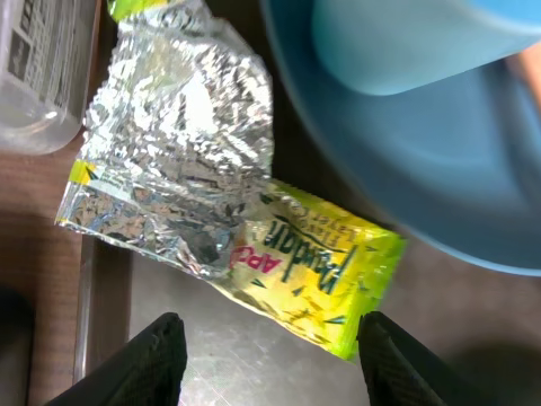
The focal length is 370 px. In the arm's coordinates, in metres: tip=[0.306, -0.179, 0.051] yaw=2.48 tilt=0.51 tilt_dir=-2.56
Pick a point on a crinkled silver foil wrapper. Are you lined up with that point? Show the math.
Crinkled silver foil wrapper: at (187, 158)
Where the gripper would land: (244, 294)
Error right in the picture ≈ -0.021 m
Error up in the picture ≈ 0.048 m
Picture right, in the arm's axes = (cos(yaw), sin(yaw)) = (cos(2.48), sin(2.48)) = (-0.789, 0.614)
Picture up, in the arm's axes = (-sin(yaw), cos(yaw)) = (-0.614, -0.789)
Move = error right × picture right + error up × picture up = -0.021 × (-0.789, 0.614) + 0.048 × (-0.614, -0.789) = (-0.013, -0.051) m
New position = tip + move = (0.306, -0.179) + (-0.013, -0.051) = (0.293, -0.230) m
Distance to move = √((-0.013)² + (-0.051)²) = 0.053 m
Lined up (within 0.02 m)? 0.053 ≥ 0.02, so no
